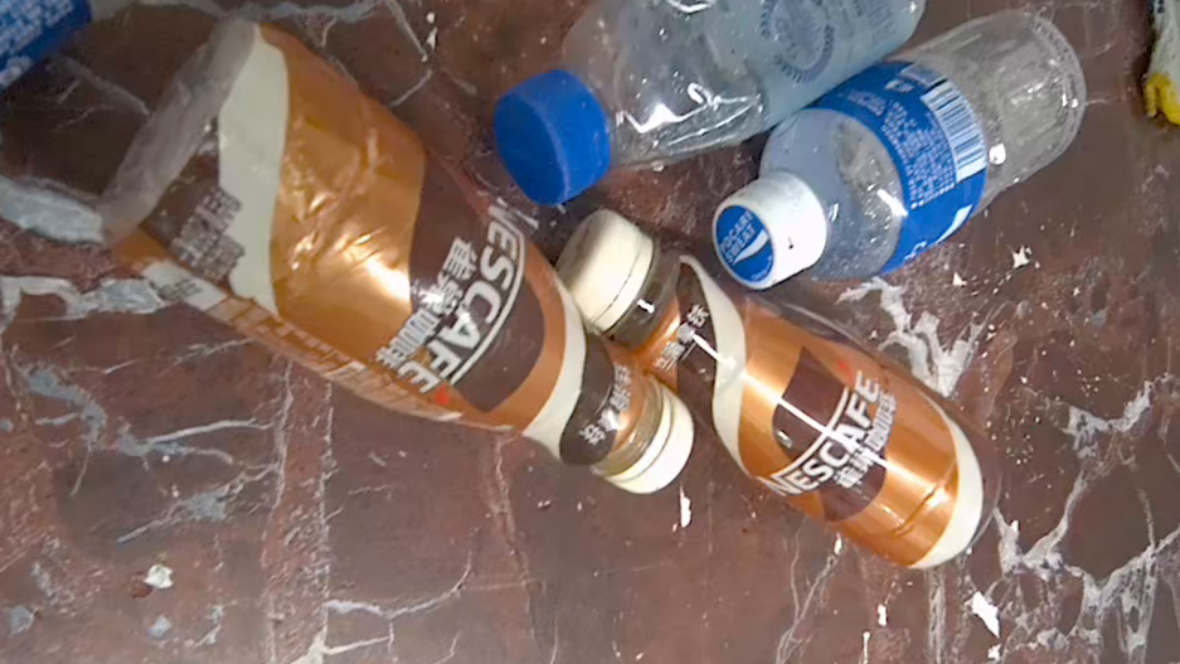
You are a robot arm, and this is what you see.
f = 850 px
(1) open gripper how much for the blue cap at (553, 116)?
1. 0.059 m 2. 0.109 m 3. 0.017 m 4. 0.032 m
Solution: 4
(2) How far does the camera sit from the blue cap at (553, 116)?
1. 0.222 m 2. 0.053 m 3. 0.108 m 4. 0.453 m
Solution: 1
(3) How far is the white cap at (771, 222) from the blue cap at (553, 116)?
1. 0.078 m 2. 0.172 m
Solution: 1
